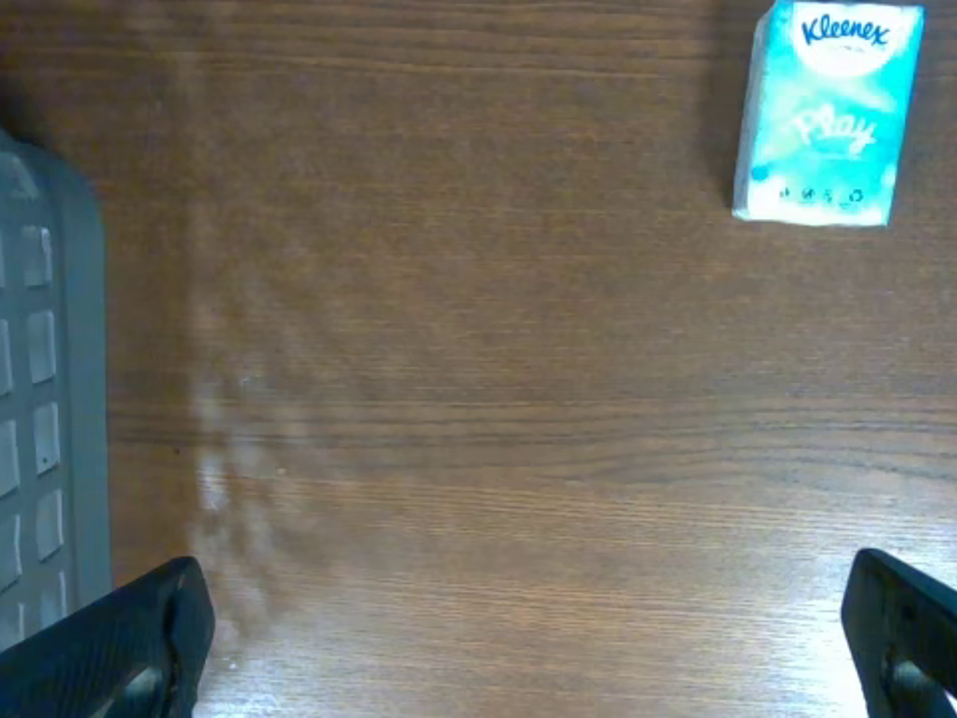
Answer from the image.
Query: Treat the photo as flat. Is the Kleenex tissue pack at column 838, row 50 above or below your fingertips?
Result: Above.
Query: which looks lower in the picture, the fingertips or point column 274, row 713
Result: Point column 274, row 713.
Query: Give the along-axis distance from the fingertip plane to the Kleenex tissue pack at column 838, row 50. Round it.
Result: Approx. 0.18 m.
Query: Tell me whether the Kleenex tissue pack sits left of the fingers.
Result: No.
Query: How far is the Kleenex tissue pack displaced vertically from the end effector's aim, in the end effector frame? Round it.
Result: Up by 0.07 m.
